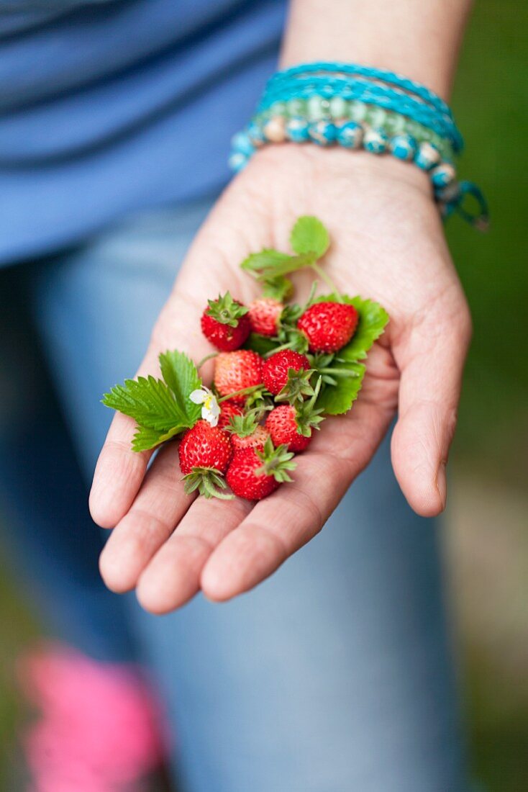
### Quick one: is the red strawberry @ (205, 459) under 2.9 cm wide?
yes

### What's the z-distance of the red strawberry @ (205, 459) from the camera? In centimetres, please. No need to be exact.
35

### How far away does the pale unripe strawberry @ (237, 373) sit from the point where this was shot? In centimetres, please. No need to be exact.
37

### Please tell me the depth of the turquoise beaded bracelet @ (362, 124) as seen from the camera. In centimetres, please. No need to be exact.
41

